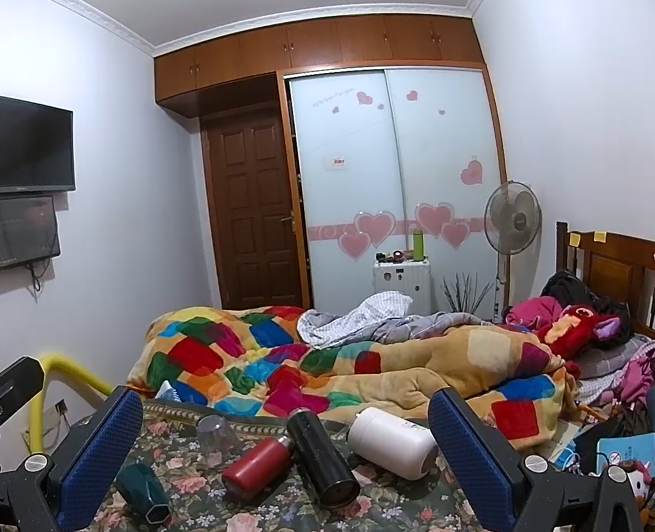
Question: Estimate the distance that separates the spot at (484, 107) and the red bottle at (257, 469). Give it in centimeters.
Answer: 257.6

Question: Compare the spot at (263, 147) with the spot at (255, 17): which one is closer to the camera?
Answer: spot at (255, 17)

Question: Is a dark green cup visible?
Answer: yes

Question: At which pixel can you see the black flask, and how far away, in centimeters?
Answer: (323, 458), 43.3 cm

Question: What's the 3D distance the spot at (17, 253) to the white cup at (392, 442) (centimeters)?
Answer: 143.6

